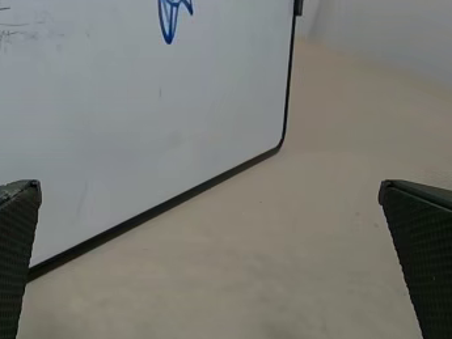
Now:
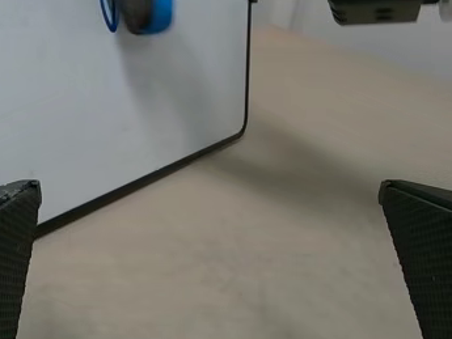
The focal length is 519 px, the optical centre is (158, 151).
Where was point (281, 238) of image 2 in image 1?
[329, 254]
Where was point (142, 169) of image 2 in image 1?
[188, 180]
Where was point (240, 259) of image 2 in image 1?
[291, 275]
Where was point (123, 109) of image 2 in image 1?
[174, 120]
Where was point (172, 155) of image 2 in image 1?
[216, 166]
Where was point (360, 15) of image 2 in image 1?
moved
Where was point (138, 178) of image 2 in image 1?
[184, 190]
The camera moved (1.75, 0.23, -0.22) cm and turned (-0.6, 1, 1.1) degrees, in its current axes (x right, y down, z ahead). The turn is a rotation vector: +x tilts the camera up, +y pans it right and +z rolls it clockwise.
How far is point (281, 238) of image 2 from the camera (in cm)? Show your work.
In image 1: (329, 254)
Lens distortion: small
Without the rotation = (329, 254) rotated by (0.6, -1, -1.1) degrees = (321, 245)
Shift in x = 321 − 281 = 40 px
Pixels from centre = 321 − 158 = 163 px
Depth = (focal length × move right − pixels from centre × move ahead) / shift = (519 × 1.75 − 163 × (-0.22)) / 40 = (908.25 − (-35.86)) / 40 = 944.11 / 40 = 23.6 cm
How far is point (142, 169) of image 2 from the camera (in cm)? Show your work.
In image 1: (188, 180)
Lens distortion: small
Without the rotation = (188, 180) rotated by (0.6, -1, -1.1) degrees = (179, 174)
Shift in x = 179 − 142 = 37 px
Pixels from centre = 179 − 158 = 21 px
Depth = (focal length × move right − pixels from centre × move ahead) / shift = (519 × 1.75 − 21 × (-0.22)) / 37 = (908.25 − (-4.62)) / 37 = 912.87 / 37 = 24.7 cm
